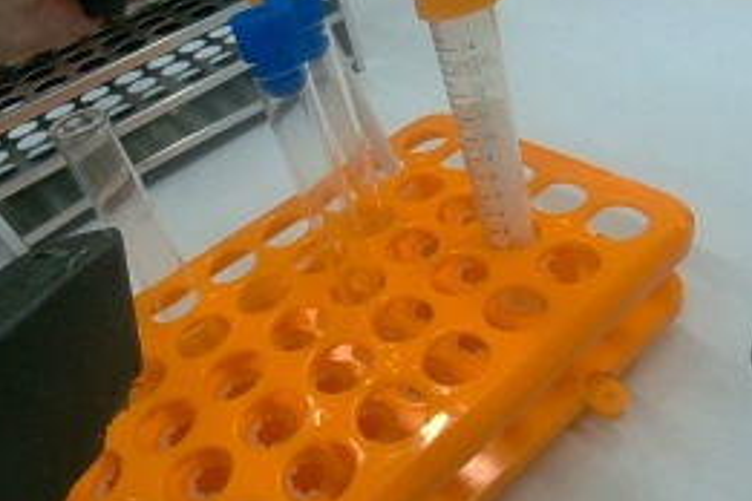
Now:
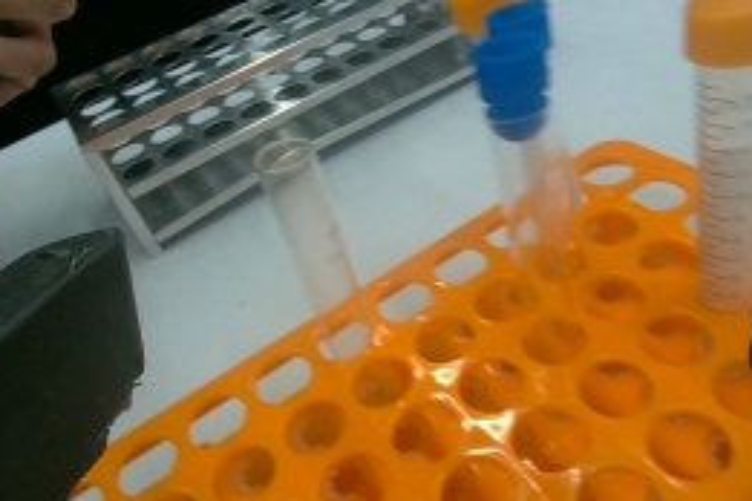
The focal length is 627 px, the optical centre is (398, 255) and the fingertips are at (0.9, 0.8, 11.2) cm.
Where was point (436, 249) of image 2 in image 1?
[265, 220]
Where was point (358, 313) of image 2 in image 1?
[189, 283]
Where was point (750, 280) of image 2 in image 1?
[513, 215]
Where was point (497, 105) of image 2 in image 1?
[258, 64]
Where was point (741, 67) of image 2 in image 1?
[455, 18]
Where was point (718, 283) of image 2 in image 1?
[491, 220]
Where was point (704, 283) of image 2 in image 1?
[483, 223]
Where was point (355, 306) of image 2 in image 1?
[185, 277]
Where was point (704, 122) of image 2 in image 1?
[444, 72]
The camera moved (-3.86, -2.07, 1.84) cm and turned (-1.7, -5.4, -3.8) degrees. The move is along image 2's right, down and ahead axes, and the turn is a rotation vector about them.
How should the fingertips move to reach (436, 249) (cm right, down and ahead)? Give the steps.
Match in image 1: (265, 220)
Lens distortion: small
Corrected for the turn = (265, 220) rotated by (1.7, 5.4, 3.8) degrees = (329, 195)
Parallax in x = 329 - 436 = -107 px
Pixels from centre = 329 - 398 = -69 px
Depth = (focal length × move right - pixels from centre × move ahead) / parallax = (627 × (-3.86) - (-69) × 1.84) / (-107) = (-2420.22 - (-126.96)) / (-107) = -2293.26 / (-107) = 21.4 cm
Right of the camera = (x - centre x) × depth / focal length = (436 - 398) × 21.4 / 627 = 1.3 cm
Down from the camera = (y - centre y) × depth / focal length = (249 - 255) × 21.4 / 627 = -0.2 cm
Offset = (right, down, depth) - fingertips = (1.3, -0.2, 21.4) - (0.9, 0.8, 11.2) = (0.4, -1.0, 10.2) cm
Between the fingers? no
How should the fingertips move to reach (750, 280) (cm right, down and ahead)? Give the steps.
Match in image 1: (513, 215)
Lens distortion: small
Corrected for the turn = (513, 215) rotated by (1.7, 5.4, 3.8) degrees = (579, 205)
Parallax in x = 579 - 750 = -171 px
Pixels from centre = 579 - 398 = 181 px
Depth = (focal length × move right - pixels from centre × move ahead) / parallax = (627 × (-3.86) - 181 × 1.84) / (-171) = (-2420.22 - 333.04) / (-171) = -2753.26 / (-171) = 16.1 cm
Right of the camera = (x - centre x) × depth / focal length = (750 - 398) × 16.1 / 627 = 9.0 cm
Down from the camera = (y - centre y) × depth / focal length = (280 - 255) × 16.1 / 627 = 0.6 cm
Offset = (right, down, depth) - fingertips = (9.0, 0.6, 16.1) - (0.9, 0.8, 11.2) = (8.1, -0.2, 4.9) cm
Between the fingers? no
